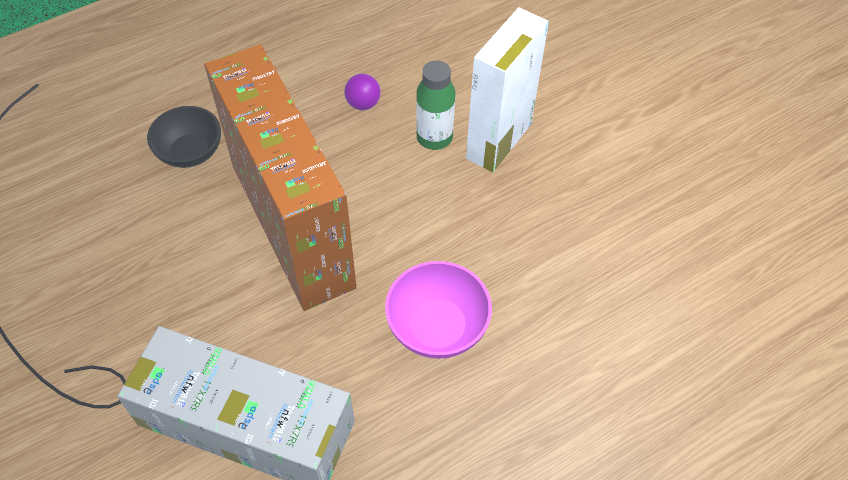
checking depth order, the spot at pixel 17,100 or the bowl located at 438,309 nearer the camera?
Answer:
Going with the bowl located at 438,309.
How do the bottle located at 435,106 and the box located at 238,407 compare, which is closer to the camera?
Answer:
The box, I think.
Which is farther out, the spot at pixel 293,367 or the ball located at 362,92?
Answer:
The ball located at 362,92 is more distant.
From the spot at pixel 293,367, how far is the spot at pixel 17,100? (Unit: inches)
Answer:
Roughly 19.1in in a straight line.
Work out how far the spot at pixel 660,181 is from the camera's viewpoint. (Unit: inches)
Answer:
Around 38.6in.
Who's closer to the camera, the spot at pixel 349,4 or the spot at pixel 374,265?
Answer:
The closer one is the spot at pixel 374,265.
